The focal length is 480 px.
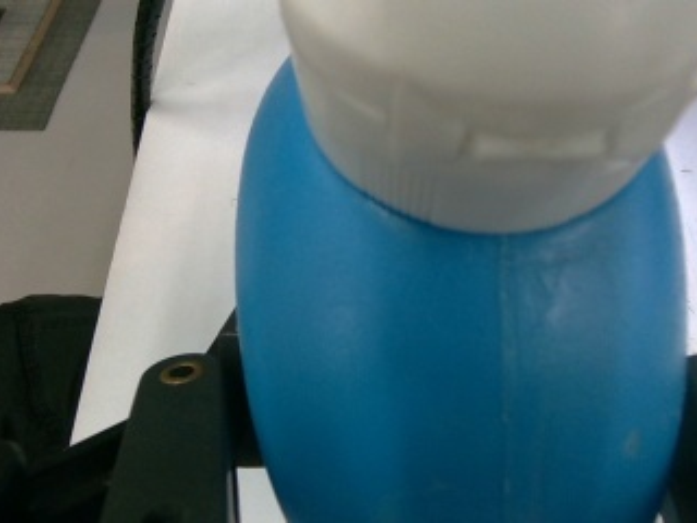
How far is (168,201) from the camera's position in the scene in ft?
0.852

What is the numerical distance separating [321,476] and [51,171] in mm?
1612

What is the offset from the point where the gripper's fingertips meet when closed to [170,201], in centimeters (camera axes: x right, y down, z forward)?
(-11.1, -3.9, 14.8)

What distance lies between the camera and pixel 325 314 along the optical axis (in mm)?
62

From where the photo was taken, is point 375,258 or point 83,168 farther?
point 83,168

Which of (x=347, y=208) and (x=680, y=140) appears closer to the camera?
(x=347, y=208)

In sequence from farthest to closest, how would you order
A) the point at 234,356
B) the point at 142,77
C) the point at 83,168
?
the point at 83,168 > the point at 142,77 > the point at 234,356

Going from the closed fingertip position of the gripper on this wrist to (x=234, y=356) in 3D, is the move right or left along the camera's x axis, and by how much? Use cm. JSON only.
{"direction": "left", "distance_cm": 3.6}

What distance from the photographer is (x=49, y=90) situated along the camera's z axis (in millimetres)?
1563

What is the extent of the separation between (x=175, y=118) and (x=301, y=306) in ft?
0.852

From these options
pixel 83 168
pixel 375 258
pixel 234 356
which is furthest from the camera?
pixel 83 168

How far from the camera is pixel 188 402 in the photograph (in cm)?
7.1

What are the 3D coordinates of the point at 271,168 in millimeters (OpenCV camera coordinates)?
(-11, -14, 72)

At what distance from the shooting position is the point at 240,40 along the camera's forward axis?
0.316 meters

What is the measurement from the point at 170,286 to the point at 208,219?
40mm

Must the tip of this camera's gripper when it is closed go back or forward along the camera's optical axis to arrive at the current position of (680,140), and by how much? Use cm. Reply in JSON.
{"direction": "forward", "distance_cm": 14.6}

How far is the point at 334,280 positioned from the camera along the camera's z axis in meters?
0.062

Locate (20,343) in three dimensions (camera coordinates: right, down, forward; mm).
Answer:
(-232, 58, 350)

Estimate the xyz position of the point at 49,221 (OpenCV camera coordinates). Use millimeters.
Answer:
(-806, -109, 1324)

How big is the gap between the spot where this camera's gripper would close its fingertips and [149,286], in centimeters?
16.9

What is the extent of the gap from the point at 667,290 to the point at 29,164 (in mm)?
1691

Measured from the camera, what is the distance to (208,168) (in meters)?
0.268

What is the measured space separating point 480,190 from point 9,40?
2.141 m

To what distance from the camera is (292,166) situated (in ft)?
0.225

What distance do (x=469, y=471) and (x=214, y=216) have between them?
21.9 centimetres

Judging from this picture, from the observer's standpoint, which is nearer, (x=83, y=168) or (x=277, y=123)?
(x=277, y=123)

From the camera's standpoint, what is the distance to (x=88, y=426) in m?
0.209
